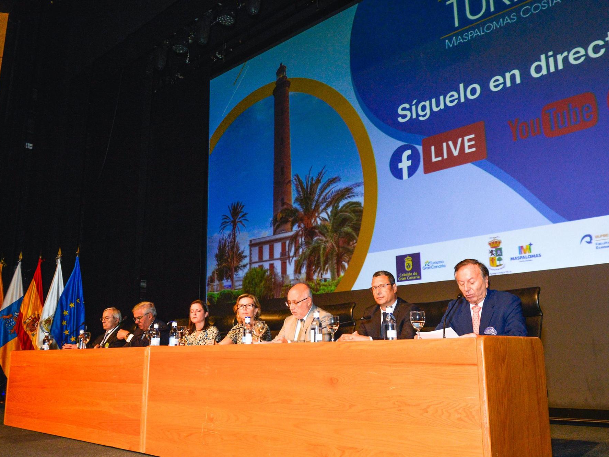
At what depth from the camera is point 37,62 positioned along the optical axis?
6.50 meters

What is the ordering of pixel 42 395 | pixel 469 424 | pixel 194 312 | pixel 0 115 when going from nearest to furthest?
pixel 469 424, pixel 42 395, pixel 194 312, pixel 0 115

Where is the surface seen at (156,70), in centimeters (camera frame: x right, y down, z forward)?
(-185, -197, 655)

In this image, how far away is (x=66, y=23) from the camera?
6.78m

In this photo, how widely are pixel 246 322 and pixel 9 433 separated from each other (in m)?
1.79

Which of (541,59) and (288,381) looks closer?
(288,381)

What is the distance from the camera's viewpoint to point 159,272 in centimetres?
605

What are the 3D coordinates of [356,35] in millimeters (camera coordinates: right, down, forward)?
(467, -1717, 4642)

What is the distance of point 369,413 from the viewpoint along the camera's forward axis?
1.65 metres

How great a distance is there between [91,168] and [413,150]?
4.62 m

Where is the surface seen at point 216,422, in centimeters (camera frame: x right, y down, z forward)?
(-35, 78, 209)

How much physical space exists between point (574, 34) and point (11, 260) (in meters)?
5.97

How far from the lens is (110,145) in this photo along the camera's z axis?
22.4 ft

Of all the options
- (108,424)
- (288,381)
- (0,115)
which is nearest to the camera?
(288,381)

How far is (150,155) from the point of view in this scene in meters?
6.50

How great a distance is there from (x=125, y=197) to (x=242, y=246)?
7.05 ft

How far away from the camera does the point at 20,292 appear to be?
575 centimetres

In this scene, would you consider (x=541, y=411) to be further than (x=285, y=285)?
No

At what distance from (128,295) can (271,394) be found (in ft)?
15.1

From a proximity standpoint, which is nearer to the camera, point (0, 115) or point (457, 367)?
point (457, 367)

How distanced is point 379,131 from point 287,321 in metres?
1.83

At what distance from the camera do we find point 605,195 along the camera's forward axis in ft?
10.3

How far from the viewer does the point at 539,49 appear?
3.56 metres
